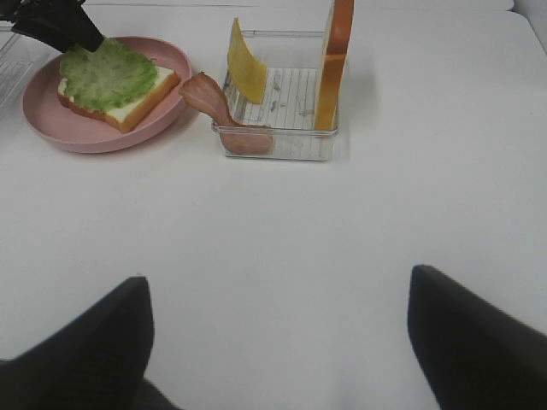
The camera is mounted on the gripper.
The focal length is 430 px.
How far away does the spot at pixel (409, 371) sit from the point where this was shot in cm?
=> 32.7
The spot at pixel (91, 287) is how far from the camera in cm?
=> 38.3
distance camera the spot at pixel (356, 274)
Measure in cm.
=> 38.0
